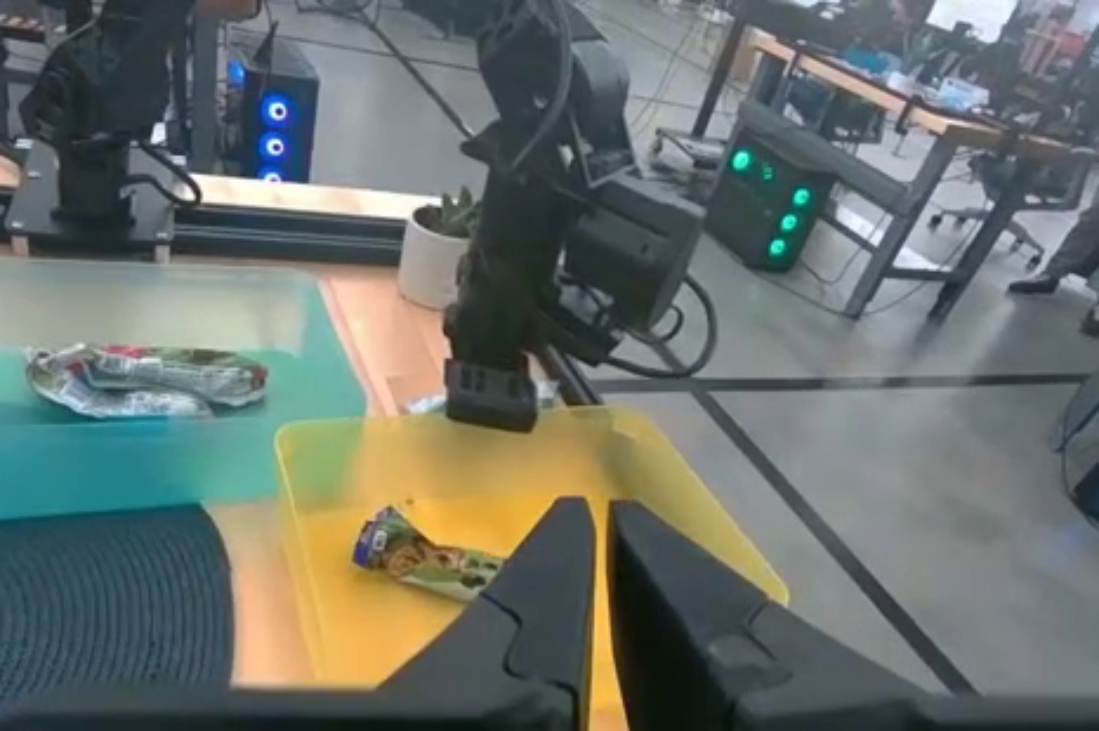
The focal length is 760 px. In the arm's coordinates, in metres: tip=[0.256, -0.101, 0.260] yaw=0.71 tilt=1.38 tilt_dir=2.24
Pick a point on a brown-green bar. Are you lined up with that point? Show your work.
Brown-green bar: pixel (430, 557)
Spot straight below the gripper: below the image
Offset right in the image ~ -0.007 m
Offset up in the image ~ 0.247 m
Image right, in the arm's axes = (cos(yaw), sin(yaw)) = (cos(0.71), sin(0.71)) = (0.758, 0.652)
Image up, in the arm's axes = (-sin(yaw), cos(yaw)) = (-0.652, 0.758)
Move = offset right * image right + offset up * image up = -0.007 * (0.758, 0.652) + 0.247 * (-0.652, 0.758) = (-0.166, 0.183) m
New position = tip + move = (0.256, -0.101) + (-0.166, 0.183) = (0.090, 0.082) m
Length of the move = sqrt((-0.166)**2 + 0.183**2) = 0.247 m
Lined up (within 0.02 m)? 0.247 >= 0.02, so no
